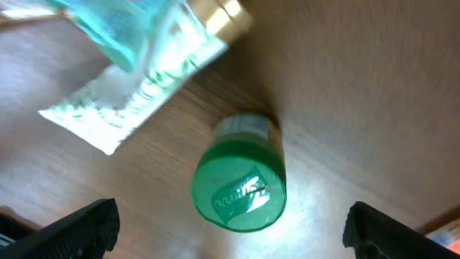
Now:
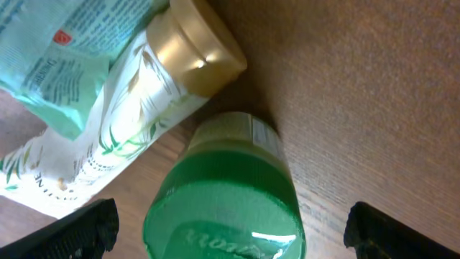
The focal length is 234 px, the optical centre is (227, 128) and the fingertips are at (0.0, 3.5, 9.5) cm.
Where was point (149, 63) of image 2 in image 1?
[185, 12]
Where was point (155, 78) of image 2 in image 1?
[189, 24]
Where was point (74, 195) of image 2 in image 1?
[124, 122]
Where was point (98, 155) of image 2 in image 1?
[144, 85]
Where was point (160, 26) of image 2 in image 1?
out of view
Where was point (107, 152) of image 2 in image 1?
[152, 82]
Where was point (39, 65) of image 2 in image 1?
[111, 12]
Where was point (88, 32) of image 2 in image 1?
out of view
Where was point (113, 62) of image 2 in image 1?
[157, 18]
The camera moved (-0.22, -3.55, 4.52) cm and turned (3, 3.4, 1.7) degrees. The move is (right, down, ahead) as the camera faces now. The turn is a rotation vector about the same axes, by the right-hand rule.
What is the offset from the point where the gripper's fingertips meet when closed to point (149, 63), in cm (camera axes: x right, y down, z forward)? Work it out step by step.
Match in image 1: (185, 12)
Lens distortion: small
With the camera's turn undone = (185, 12) rotated by (-3, -3.4, -1.7) degrees = (168, 27)
Disparity in y = 27 - 63 = -36 px
Pixels from centre = 27 - 128 = -101 px
Depth = (focal length × move down - pixels from centre × move ahead) / disparity = (234 × (-3.55) - (-101) × 4.52) / (-36) = (-830.7 - (-456.52)) / (-36) = -374.18 / (-36) = 10.4 cm
Right of the camera = (x - centre x) × depth / focal length = (149 - 227) × 10.4 / 234 = -3.5 cm
Down from the camera = (y - centre y) × depth / focal length = (63 - 128) × 10.4 / 234 = -2.9 cm
From the fingertips = (right, down, depth) - fingertips = (-3.5, -2.9, 10.4) - (0.0, 3.5, 9.5) = (-3.5, -6.4, 0.9) cm
Would closing now pinch that exact spot? no
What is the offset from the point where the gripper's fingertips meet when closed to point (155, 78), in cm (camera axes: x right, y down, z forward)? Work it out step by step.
Match in image 1: (189, 24)
Lens distortion: small
With the camera's turn undone = (189, 24) rotated by (-3, -3.4, -1.7) degrees = (173, 39)
Disparity in y = 39 - 78 = -39 px
Pixels from centre = 39 - 128 = -89 px
Depth = (focal length × move down - pixels from centre × move ahead) / disparity = (234 × (-3.55) - (-89) × 4.52) / (-39) = (-830.7 - (-402.28)) / (-39) = -428.42 / (-39) = 11.0 cm
Right of the camera = (x - centre x) × depth / focal length = (155 - 227) × 11.0 / 234 = -3.4 cm
Down from the camera = (y - centre y) × depth / focal length = (78 - 128) × 11.0 / 234 = -2.4 cm
From the fingertips = (right, down, depth) - fingertips = (-3.4, -2.4, 11.0) - (0.0, 3.5, 9.5) = (-3.4, -5.9, 1.5) cm
Would closing now pinch that exact spot? no
